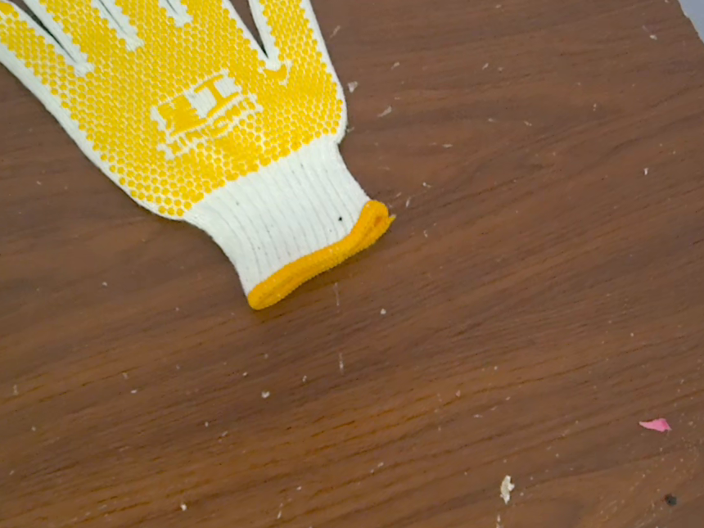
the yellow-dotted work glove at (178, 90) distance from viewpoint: 28.2 cm
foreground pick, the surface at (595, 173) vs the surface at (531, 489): the surface at (531, 489)
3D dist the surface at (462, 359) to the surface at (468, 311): 2.3 cm
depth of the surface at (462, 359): 24.9 cm
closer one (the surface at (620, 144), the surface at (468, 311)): the surface at (468, 311)
